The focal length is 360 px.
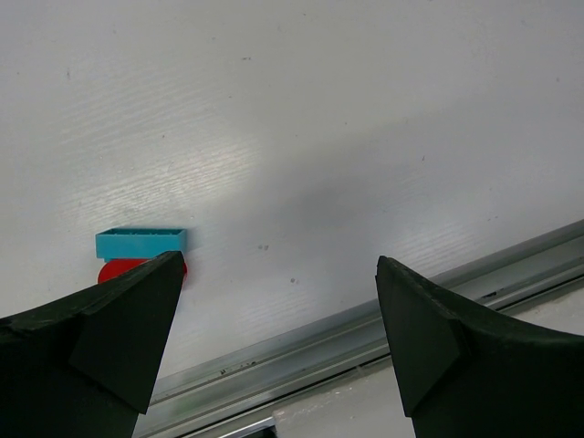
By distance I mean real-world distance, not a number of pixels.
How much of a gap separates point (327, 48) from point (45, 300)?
32.3 cm

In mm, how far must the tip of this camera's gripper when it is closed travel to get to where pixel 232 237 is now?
171

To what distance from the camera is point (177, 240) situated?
278 mm

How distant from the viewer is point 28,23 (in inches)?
10.87

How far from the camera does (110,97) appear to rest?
289 mm

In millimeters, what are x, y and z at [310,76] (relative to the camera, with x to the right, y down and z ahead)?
(16, -124, 303)

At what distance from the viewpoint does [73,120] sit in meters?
0.288

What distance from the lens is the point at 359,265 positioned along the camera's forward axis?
1.081 feet

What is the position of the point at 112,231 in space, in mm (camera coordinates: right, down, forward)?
(-148, 7, 294)

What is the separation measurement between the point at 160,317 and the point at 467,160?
30.3 cm

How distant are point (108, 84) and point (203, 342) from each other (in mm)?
234

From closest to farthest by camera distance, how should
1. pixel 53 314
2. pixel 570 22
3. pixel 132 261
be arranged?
pixel 53 314 → pixel 132 261 → pixel 570 22

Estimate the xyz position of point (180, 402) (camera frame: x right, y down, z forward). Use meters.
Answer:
(-0.104, 0.169, 0.332)

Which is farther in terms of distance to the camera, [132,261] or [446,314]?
[132,261]

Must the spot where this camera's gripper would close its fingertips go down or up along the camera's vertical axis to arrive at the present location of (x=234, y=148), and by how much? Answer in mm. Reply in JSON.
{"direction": "up", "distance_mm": 79}

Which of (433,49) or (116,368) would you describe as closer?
(116,368)

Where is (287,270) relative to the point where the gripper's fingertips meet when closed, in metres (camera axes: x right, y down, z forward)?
(0.002, 0.027, 0.174)

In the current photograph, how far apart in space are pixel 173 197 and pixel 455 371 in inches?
10.63

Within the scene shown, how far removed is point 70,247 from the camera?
0.301m

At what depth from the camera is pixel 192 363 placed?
12.82 inches

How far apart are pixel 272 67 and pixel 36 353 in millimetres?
281

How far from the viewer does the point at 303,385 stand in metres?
0.347

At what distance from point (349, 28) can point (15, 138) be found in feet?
0.946

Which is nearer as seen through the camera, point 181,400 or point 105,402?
point 105,402

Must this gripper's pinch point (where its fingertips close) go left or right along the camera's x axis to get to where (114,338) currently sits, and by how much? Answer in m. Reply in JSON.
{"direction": "left", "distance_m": 0.041}

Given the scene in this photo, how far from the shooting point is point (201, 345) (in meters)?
0.324

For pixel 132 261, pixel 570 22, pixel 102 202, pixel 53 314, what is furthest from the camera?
pixel 570 22
